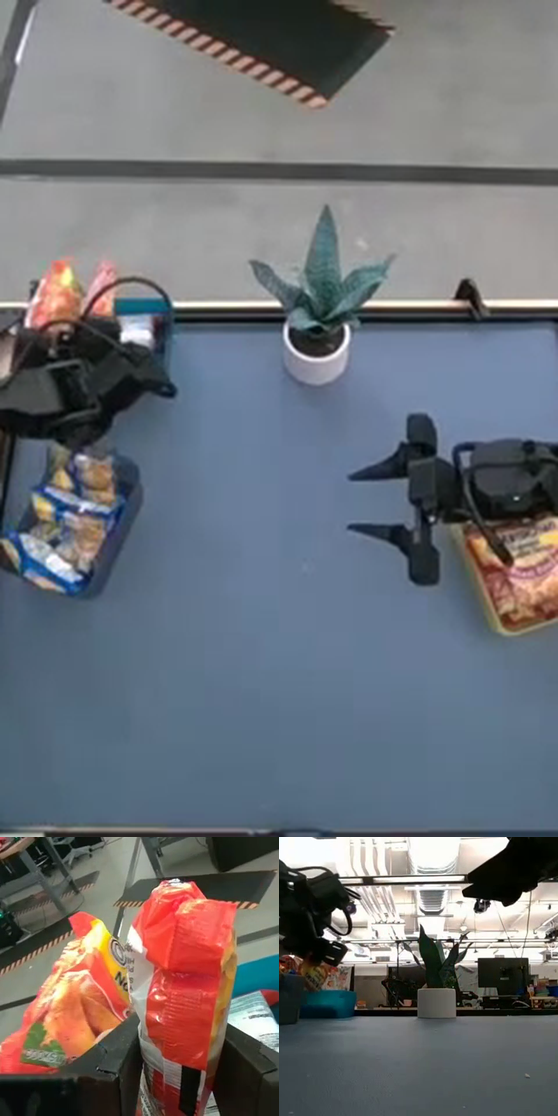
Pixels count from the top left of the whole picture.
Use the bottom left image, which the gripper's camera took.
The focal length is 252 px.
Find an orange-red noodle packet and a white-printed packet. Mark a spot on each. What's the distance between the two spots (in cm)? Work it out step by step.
Orange-red noodle packet: pixel (185, 969), depth: about 6.4 cm
White-printed packet: pixel (260, 1027), depth: about 19.6 cm
Difference in the image plane: about 8.8 cm
Depth difference = 19.6 - 6.4 = 13.2 cm
Distance = sqrt(difference in the image plane^2 + depth difference^2) = sqrt(8.8^2 + 13.2^2) = 15.9 cm
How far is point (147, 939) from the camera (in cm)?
7.0
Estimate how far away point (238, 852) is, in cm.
205.5
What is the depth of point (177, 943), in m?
0.063
